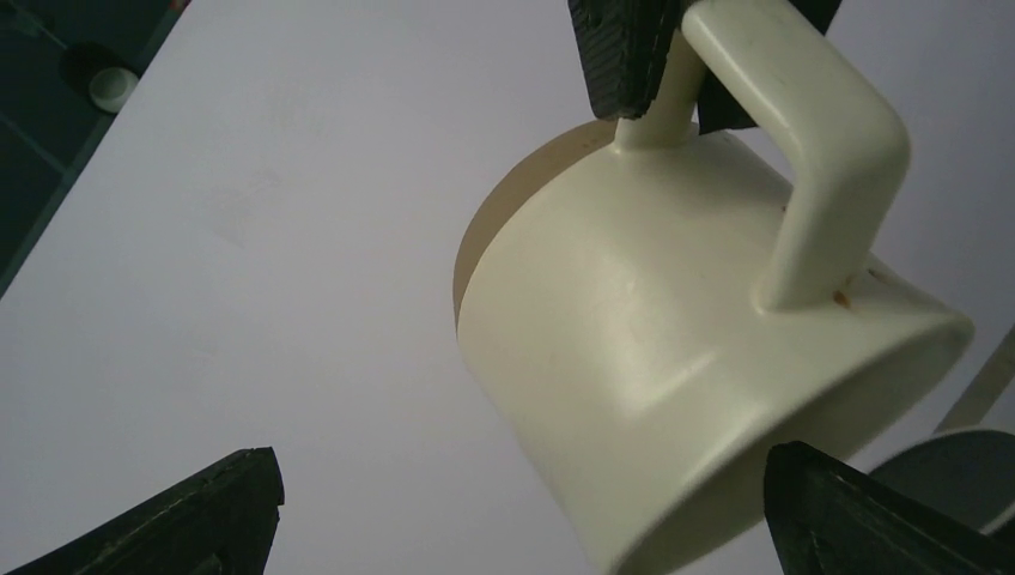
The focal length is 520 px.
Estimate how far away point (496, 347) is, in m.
0.12
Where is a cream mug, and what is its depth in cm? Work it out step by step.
Position in the image: (692, 328)
Opposite edges: (506, 418), (906, 133)
Apparent size = √((906 − 506)² + (418 − 133)²) = 491 px
Real size ≈ 9.3 cm
Depth = focal length × real size / apparent size = 520 × 9.3 / 491 = 9.8 cm
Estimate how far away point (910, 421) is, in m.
0.41
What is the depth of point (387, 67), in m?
0.56
